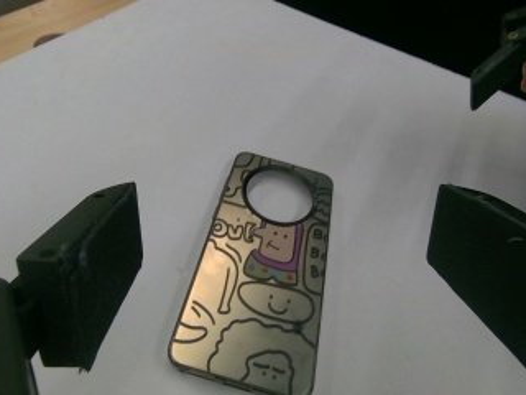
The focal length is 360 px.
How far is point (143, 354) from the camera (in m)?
0.192
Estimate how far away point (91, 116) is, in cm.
29.7
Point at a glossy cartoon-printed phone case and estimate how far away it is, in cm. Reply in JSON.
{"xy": [244, 341], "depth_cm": 19.4}
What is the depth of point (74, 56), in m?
0.343
